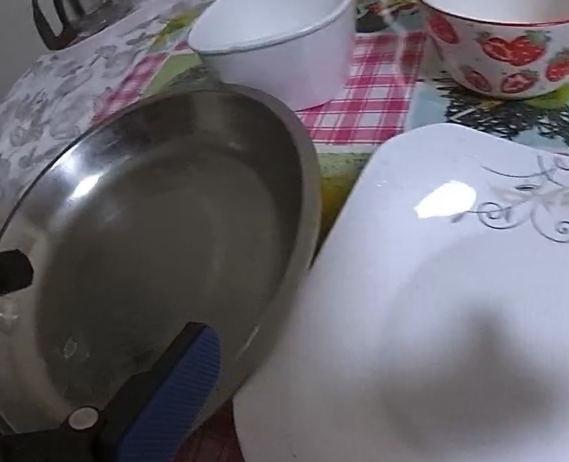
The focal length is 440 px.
| measured depth of the square white plate located at (500, 316) | 15 cm |
| the strawberry bowl located at (508, 33) distance from lens | 17 cm |
| estimated depth of the steel plate located at (141, 245) | 25 cm |
| the spot at pixel (119, 305) depth estimate | 23 cm |
| the spot at pixel (285, 49) depth (from camera) | 23 cm |
| the spot at pixel (430, 13) z-depth | 20 cm |
| the spot at pixel (198, 3) depth from viewpoint | 47 cm |
